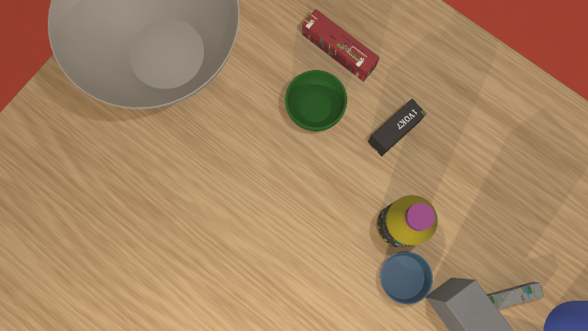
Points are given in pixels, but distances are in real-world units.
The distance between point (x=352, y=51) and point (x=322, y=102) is 8.2 cm.
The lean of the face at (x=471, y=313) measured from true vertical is 90°.
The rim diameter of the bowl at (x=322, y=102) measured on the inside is 7.7 cm.
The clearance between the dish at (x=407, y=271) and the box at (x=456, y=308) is 0.5 cm.
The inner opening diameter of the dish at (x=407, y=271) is 6.3 cm.
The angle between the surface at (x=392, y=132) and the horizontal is 0°.
